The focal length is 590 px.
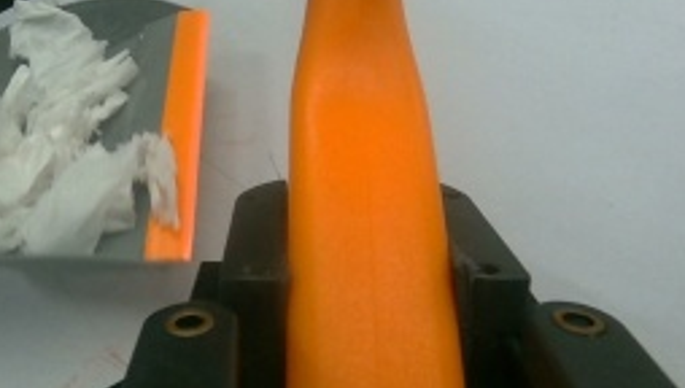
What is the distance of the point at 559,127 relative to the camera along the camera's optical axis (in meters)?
0.28

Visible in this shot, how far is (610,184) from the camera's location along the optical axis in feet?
0.83

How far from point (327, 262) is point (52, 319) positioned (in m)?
0.21

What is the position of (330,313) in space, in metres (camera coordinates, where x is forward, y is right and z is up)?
(0.078, -0.002, -0.016)

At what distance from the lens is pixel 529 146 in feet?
0.90

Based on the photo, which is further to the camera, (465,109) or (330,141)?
(465,109)

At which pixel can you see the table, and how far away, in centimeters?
(670, 117), 27.5 centimeters

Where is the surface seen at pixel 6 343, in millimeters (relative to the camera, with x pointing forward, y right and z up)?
(238, -143, -64)

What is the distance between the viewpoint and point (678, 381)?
0.20 meters

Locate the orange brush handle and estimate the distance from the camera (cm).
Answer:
[370,265], 8.1 cm

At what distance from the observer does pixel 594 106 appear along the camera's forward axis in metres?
0.29

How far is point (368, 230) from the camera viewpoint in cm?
8.4

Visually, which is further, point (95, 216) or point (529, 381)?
point (95, 216)

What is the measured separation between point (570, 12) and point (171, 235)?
25.8cm

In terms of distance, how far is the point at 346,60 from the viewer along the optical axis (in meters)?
0.10

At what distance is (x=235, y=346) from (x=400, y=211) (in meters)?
0.03

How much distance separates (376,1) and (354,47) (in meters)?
0.01

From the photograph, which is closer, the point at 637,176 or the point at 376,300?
the point at 376,300

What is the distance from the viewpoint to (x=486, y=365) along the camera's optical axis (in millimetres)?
79
